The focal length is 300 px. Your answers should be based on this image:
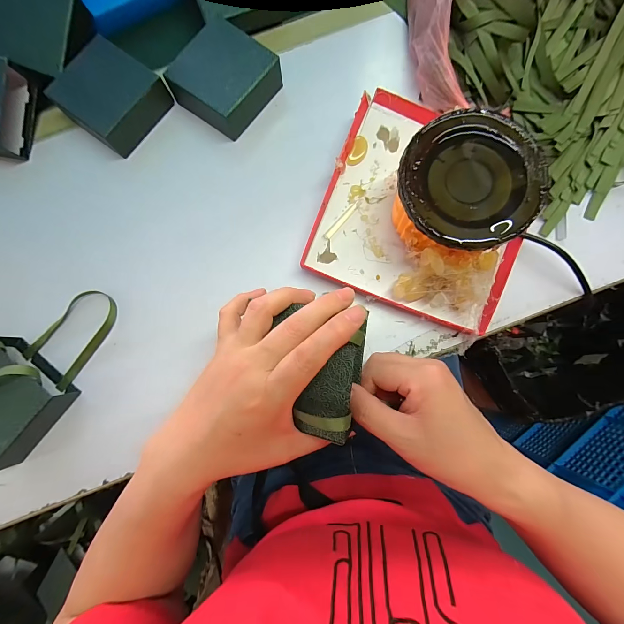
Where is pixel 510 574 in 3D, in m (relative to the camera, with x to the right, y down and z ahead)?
(0.134, 0.177, 0.201)

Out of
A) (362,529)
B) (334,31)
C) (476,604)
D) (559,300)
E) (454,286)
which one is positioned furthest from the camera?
(334,31)

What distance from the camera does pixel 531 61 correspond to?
0.33 meters

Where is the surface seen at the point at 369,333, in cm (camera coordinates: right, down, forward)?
(5.9, 2.3, 30.7)

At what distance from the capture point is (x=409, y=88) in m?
0.35

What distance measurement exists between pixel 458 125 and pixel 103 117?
0.35m

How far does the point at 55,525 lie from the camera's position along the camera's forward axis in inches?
19.82

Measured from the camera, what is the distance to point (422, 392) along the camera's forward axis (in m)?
0.20

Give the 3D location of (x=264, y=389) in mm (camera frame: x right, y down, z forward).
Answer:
(-29, 48, 182)

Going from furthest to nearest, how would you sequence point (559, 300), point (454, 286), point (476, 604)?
point (559, 300)
point (454, 286)
point (476, 604)

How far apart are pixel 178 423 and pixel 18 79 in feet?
1.44

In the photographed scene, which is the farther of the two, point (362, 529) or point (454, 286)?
point (454, 286)

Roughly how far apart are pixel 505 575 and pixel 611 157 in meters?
0.40

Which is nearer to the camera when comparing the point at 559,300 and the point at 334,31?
the point at 559,300

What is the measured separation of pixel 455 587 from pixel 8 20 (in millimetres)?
682

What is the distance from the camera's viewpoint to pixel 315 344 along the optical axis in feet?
0.58

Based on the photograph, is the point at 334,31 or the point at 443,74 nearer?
the point at 443,74

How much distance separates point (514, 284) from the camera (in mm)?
300

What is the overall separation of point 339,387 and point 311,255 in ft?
0.51

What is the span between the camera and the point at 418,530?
23.2 cm

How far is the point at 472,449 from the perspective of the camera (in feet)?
0.63

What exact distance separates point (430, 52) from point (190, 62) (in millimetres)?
254

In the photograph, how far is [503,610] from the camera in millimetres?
178
